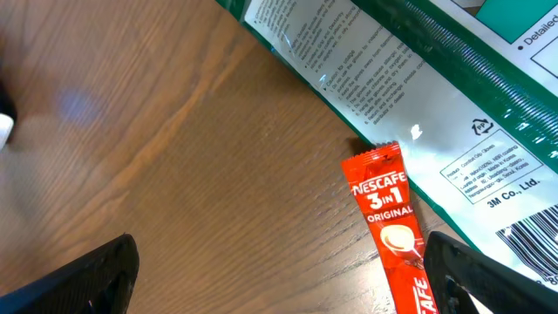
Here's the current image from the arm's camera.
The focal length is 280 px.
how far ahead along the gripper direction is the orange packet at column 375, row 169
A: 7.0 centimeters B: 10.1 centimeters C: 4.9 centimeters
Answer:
A
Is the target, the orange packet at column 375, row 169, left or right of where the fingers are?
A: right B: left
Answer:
A
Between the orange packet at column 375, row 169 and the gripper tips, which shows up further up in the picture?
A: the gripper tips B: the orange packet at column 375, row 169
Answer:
B
